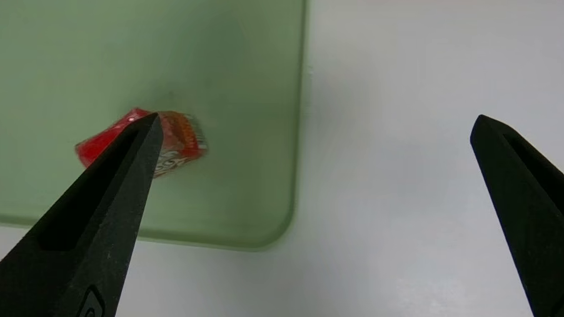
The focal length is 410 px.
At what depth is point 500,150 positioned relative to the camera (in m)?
0.104

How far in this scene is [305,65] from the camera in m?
0.309

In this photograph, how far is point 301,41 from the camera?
0.310 m

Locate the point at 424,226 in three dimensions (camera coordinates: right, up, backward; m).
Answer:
(0.102, -0.048, -0.291)

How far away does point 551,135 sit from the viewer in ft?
0.921

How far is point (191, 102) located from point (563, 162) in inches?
10.76

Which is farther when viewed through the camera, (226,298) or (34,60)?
(34,60)

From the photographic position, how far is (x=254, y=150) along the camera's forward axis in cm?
31.2

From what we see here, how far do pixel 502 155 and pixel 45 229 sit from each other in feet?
0.345

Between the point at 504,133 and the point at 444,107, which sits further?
the point at 444,107

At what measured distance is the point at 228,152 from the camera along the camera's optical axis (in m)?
0.315

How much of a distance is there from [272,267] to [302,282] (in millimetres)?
25

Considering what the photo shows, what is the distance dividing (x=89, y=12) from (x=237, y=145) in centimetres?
17.5

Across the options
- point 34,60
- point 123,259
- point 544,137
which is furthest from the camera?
point 34,60

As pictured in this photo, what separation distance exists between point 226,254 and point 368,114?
151 millimetres

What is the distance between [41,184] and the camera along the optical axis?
13.33 inches

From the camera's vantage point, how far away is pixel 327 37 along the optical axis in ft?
1.014

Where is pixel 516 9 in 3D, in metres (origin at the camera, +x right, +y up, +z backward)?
(0.169, 0.108, -0.288)

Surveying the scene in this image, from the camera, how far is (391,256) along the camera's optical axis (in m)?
0.294

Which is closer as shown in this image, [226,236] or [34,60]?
[226,236]

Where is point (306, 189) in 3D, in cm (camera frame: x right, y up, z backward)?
(1.8, -2.3, -30.6)

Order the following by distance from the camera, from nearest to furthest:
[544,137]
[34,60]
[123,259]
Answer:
[123,259] → [544,137] → [34,60]

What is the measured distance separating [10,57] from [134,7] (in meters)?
0.121
